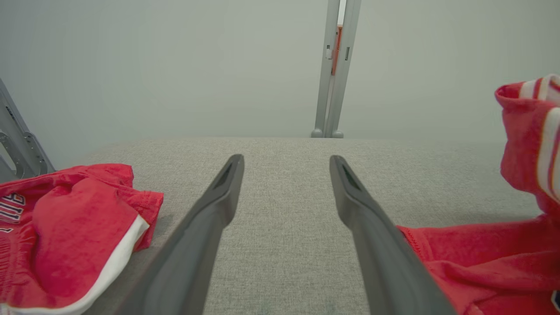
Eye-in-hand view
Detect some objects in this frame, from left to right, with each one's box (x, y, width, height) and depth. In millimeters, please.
1. red garment: [0, 164, 163, 150]; 144 mm
2. grey metal frame: [311, 0, 29, 138]; 575 mm
3. grey metal frame: [324, 0, 37, 138]; 566 mm

